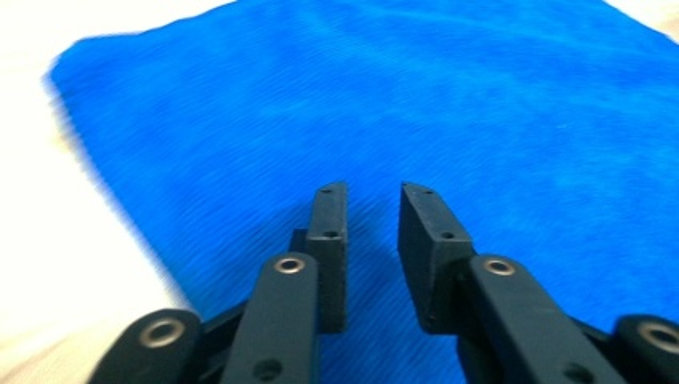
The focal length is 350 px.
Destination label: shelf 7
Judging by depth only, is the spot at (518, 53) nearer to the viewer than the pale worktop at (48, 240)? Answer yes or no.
no
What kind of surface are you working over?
A pale, wood-like surface
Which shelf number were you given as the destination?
The destination is shelf 7.
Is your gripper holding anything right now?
No, my gripper is open and there is nothing between its fingers.
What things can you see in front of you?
I can see a blue cloth lying on a pale surface, along with my own black gripper fingers.
